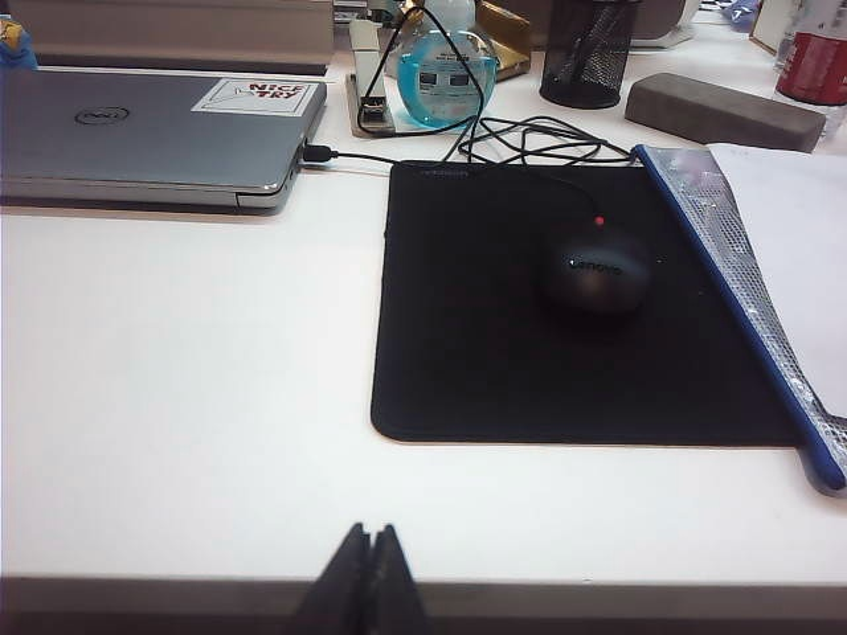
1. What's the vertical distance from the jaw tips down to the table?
Roughly 113 millimeters
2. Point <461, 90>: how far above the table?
Roughly 35 millimeters
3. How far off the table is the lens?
Roughly 201 millimeters
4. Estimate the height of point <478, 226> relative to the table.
Roughly 0 millimeters
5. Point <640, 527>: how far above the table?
Roughly 0 millimeters
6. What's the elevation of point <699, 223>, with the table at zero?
Roughly 17 millimeters
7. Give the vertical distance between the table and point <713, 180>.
Roughly 20 millimeters
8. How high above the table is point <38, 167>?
Roughly 22 millimeters
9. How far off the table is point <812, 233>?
Roughly 19 millimeters
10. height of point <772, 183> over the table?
Roughly 22 millimeters
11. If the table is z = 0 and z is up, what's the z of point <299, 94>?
Roughly 22 millimeters
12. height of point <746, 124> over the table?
Roughly 27 millimeters
